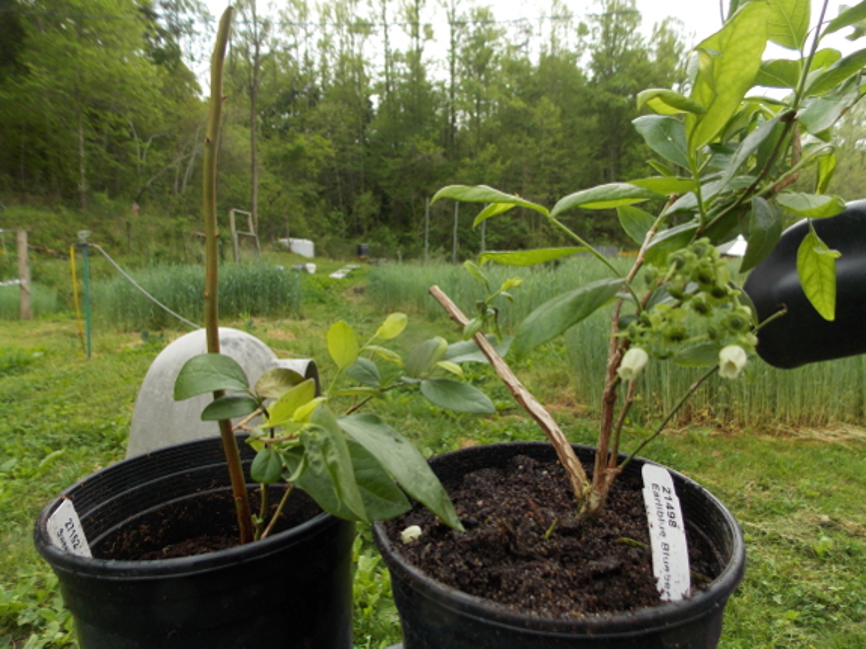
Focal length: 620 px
Depth of pixel x=780, y=77 from the viewer?
[A] 10 inches [B] 14 inches
B
What's the depth to the green leaf seen at x=401, y=464?
[A] 8 inches [B] 13 inches
B
How far does the white nursery tag seen at x=666, y=533 sit from the cluster of green berries seen at x=693, y=304?
[A] 7 inches [B] 4 inches
A
Checking: how far is the pot rim seen at x=591, y=619 from my camera right now?
[A] 26 inches [B] 12 inches
B
In this picture, how far from the camera is the white nursery tag seen at x=666, y=533?
[A] 27 inches [B] 5 inches [C] 9 inches [D] 15 inches
D
how far is it the pot rim seen at x=591, y=619 to the green leaf seen at x=401, y=464
[A] 2 inches [B] 5 inches
B
